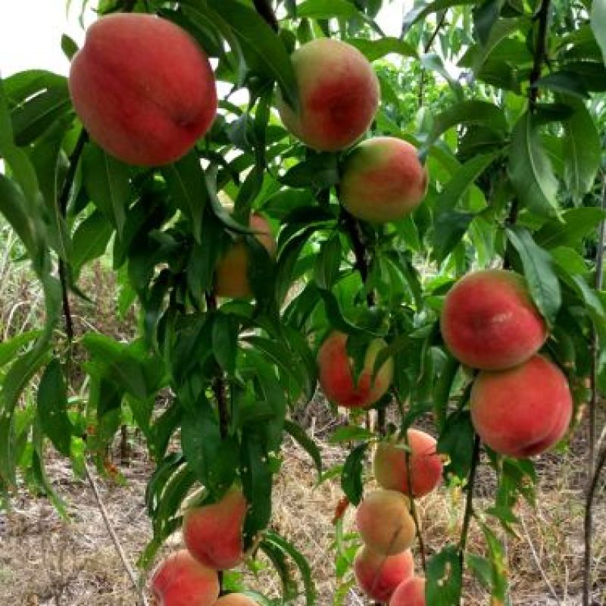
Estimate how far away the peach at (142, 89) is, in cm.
54.7
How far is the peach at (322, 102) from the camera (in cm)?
68.9
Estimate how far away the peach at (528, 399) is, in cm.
70.5
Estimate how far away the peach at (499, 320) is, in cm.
67.9
